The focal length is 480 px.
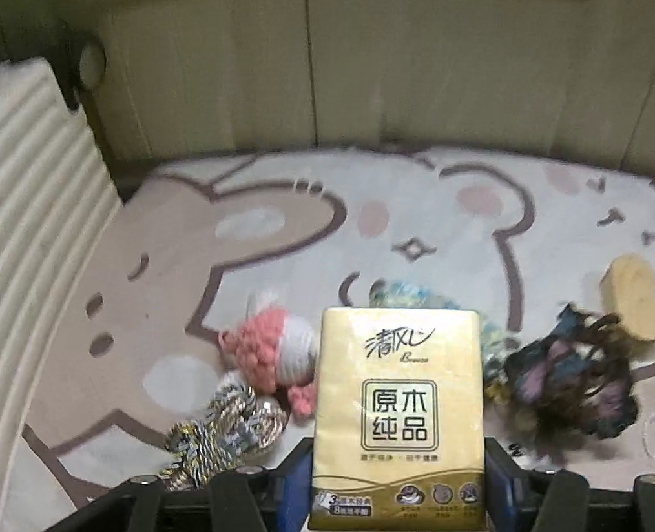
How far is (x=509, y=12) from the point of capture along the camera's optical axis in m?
0.380

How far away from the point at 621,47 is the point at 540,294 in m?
0.270

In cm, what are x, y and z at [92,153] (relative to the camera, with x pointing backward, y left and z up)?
(-45.2, 24.6, 12.2)

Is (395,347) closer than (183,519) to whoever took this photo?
No

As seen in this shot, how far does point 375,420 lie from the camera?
0.133 meters

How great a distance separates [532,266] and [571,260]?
4.2cm

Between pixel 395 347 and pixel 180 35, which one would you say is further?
pixel 180 35

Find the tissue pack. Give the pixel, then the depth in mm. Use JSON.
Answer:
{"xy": [398, 421], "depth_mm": 132}

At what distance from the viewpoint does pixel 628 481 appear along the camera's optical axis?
248 mm

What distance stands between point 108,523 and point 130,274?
14.87 inches

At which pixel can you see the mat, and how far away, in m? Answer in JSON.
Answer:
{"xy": [272, 227], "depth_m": 0.444}

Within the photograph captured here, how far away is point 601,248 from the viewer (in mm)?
401

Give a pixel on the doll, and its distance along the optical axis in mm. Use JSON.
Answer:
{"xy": [272, 348], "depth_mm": 299}

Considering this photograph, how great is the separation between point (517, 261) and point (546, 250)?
35mm

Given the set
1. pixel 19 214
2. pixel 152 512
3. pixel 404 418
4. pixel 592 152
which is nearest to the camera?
pixel 152 512

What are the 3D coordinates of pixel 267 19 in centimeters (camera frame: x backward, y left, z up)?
(-41.8, 6.4, 23.7)

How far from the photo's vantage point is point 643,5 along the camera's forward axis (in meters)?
0.336

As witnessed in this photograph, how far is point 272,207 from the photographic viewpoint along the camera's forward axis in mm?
463

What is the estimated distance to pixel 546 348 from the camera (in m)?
0.279

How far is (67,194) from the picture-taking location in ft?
1.371
